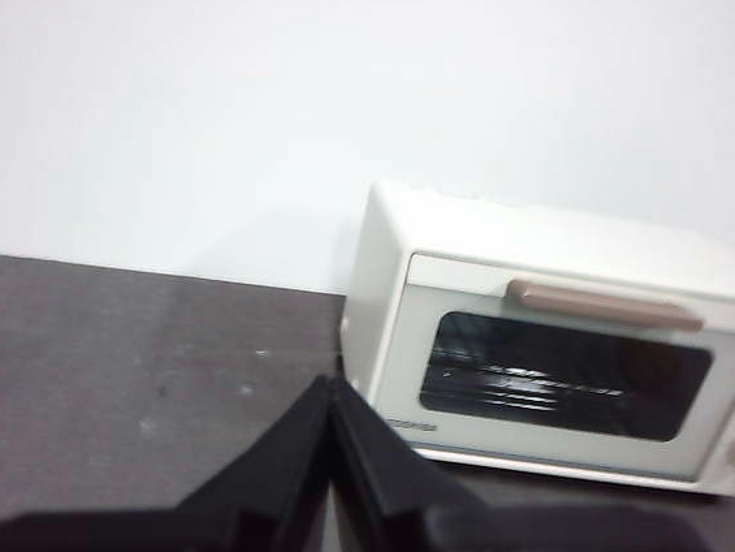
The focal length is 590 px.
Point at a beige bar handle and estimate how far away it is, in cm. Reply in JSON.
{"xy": [543, 297], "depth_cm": 40.3}
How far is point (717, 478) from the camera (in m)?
0.502
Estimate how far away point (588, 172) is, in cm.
77.6
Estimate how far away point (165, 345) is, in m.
0.615
